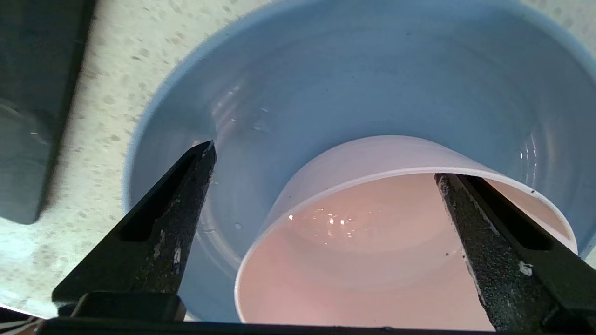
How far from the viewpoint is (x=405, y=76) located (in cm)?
12.4

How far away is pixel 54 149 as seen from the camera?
0.140 meters

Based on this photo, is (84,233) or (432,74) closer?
(432,74)

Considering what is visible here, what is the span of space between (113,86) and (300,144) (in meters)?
0.084

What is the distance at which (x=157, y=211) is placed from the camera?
8.9cm

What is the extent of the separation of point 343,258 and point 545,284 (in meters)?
0.094

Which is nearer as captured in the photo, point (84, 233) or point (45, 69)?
point (45, 69)

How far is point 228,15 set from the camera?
111mm

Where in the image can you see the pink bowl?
(353, 260)

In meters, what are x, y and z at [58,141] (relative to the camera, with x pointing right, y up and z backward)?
(-0.112, 0.014, -0.139)

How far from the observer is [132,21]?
4.55 inches

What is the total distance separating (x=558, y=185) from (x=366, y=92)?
0.104 metres

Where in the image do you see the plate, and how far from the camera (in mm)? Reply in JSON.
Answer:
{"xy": [353, 84], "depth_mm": 124}

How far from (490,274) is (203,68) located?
4.80 inches

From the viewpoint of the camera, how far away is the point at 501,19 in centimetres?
11.0

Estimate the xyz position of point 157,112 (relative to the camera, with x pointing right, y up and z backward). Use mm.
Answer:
(-59, 25, -126)

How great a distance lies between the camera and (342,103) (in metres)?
0.127

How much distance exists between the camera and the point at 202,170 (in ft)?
0.371
